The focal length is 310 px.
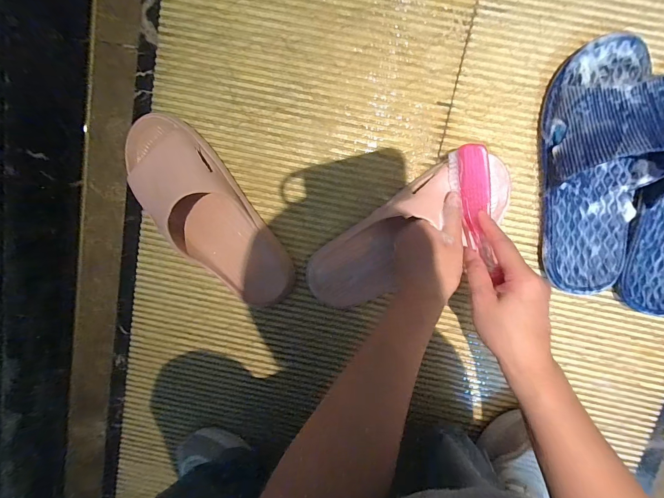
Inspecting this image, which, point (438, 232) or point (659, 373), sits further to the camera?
point (659, 373)

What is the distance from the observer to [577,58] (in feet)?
1.071

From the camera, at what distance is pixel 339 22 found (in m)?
0.351

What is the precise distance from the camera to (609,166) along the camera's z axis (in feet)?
1.143

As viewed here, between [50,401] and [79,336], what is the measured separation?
125 mm

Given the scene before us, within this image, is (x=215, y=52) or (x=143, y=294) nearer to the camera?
(x=215, y=52)

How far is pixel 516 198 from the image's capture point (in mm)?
375

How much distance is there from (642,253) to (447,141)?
26.0 centimetres

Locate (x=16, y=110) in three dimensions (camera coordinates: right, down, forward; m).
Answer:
(-0.332, -0.146, 0.328)

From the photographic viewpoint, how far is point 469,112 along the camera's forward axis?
0.360 m

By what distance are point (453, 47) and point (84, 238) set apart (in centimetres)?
53.0

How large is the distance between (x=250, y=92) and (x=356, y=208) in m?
0.188

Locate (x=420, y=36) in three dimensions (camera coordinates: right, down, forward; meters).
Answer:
(0.100, -0.240, 0.347)

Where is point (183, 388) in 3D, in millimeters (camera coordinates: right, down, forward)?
(-212, 198, 455)

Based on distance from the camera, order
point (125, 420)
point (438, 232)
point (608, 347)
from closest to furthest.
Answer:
point (438, 232)
point (608, 347)
point (125, 420)

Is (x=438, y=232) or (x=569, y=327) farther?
(x=569, y=327)

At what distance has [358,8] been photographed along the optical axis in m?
0.347

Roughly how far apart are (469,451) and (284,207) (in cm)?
37.2

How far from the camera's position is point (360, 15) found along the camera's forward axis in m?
0.348

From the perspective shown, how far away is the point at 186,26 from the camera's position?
358mm

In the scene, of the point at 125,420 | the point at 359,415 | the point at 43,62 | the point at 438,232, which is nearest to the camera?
the point at 359,415

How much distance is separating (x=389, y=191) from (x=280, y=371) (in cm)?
28.1

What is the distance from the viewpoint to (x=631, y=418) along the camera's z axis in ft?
1.347
